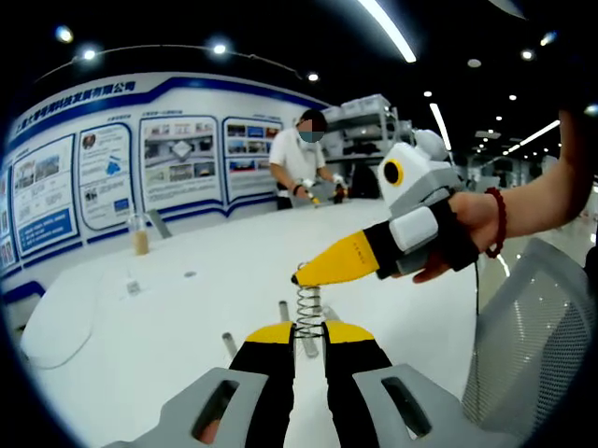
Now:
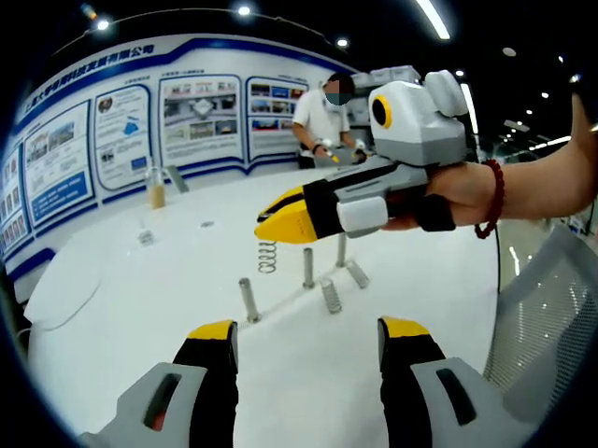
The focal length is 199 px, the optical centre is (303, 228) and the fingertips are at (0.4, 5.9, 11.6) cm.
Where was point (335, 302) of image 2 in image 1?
[312, 347]
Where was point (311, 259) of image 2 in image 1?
[287, 311]
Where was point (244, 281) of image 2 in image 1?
[226, 335]
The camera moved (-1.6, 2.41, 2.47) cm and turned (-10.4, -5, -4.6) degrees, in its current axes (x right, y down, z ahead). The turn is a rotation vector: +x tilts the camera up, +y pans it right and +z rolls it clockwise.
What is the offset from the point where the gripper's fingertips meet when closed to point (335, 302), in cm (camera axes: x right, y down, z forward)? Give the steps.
In image 1: (312, 347)
Lens distortion: too large to triangulate
Estimated depth ≈ 22.6 cm
Right of the camera ≈ 3.8 cm
Down from the camera ≈ 8.9 cm
From the fingertips = (right, down, depth) − fingertips = (3.8, 8.9, 22.6) − (0.4, 5.9, 11.6) = (3.4, 3.0, 11.0) cm
Between the fingers? no
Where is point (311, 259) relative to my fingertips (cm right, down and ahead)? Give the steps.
In image 1: (287, 311)
Lens distortion: too large to triangulate
Estimated depth ≈ 24.3 cm
Right of the camera = (x − centre x) × depth ÷ focal length = (311 − 303) × 24.3 ÷ 199 = 1.0 cm
Down from the camera = (y − centre y) × depth ÷ focal length = (259 − 228) × 24.3 ÷ 199 = 3.8 cm
From the fingertips = (right, down, depth) − fingertips = (1.0, 3.8, 24.3) − (0.4, 5.9, 11.6) = (0.6, -2.1, 12.7) cm
Between the fingers? no
